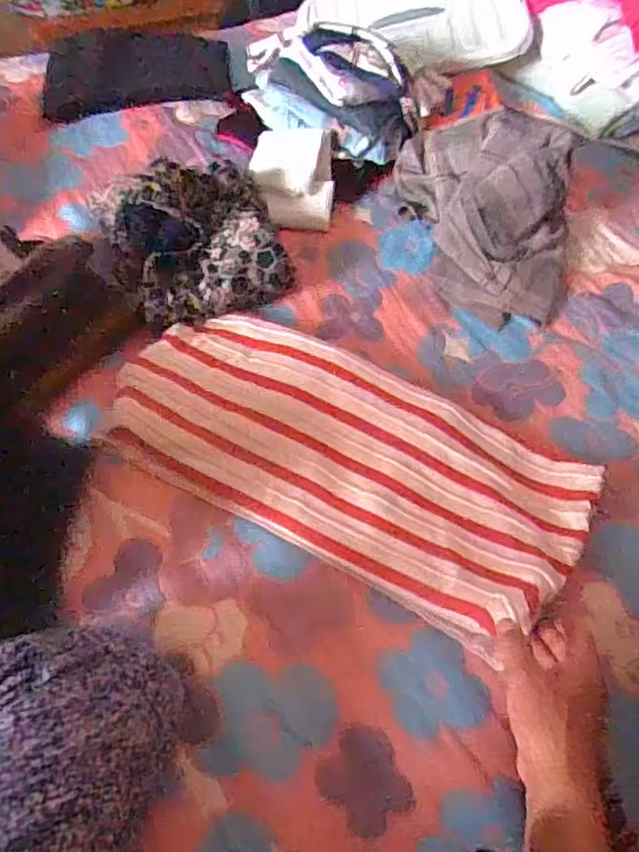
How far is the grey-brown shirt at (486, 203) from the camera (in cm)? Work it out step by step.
Edge pixels: (500, 108), (500, 326)
Actual size ≈ 28.4 cm
Apparent size = 326 − 108 = 218 px
Focal length ≈ 610 px
Depth = focal length × actual size ÷ apparent size = 610 × 28.4 ÷ 218 = 79.5 cm
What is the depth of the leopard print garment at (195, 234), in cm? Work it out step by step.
Edge pixels: (156, 157), (229, 313)
Actual size ≈ 20.8 cm
Apparent size = √((229 − 156)² + (313 − 157)²) = 172 px
Depth = focal length × actual size ÷ apparent size = 610 × 20.8 ÷ 172 = 73.8 cm
